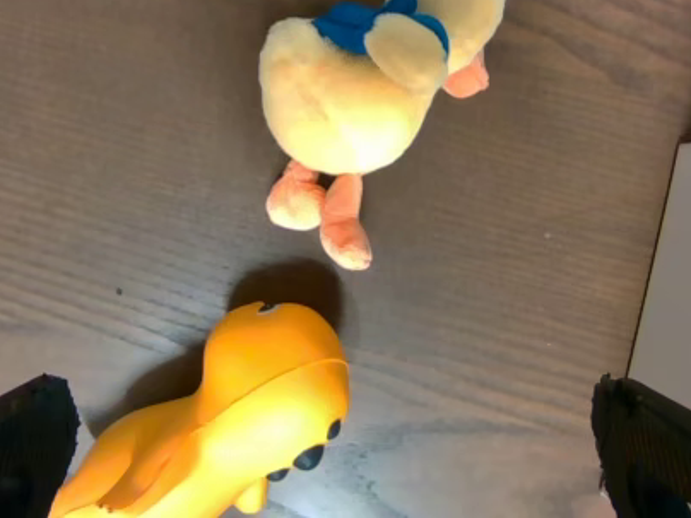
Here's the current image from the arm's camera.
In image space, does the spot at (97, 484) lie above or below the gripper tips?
Below
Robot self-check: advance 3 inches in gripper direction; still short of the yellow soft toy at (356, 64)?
Yes
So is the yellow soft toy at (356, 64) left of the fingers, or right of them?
Right
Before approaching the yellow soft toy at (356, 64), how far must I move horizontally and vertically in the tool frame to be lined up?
Right: 0.4 inches, up: 1.2 inches
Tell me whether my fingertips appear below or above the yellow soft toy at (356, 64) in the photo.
Below
